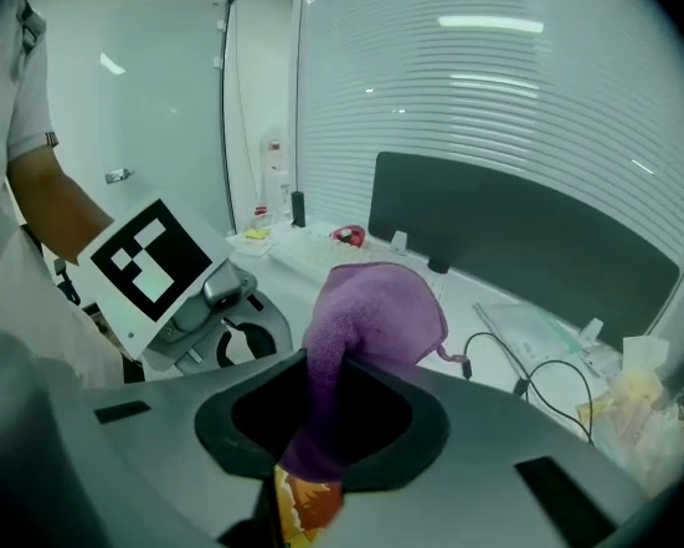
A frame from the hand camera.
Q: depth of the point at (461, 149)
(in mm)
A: 354
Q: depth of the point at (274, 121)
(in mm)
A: 1289
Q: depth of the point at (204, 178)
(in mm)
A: 1118
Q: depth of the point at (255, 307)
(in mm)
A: 149
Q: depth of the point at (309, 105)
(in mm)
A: 519
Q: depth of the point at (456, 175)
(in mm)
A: 351
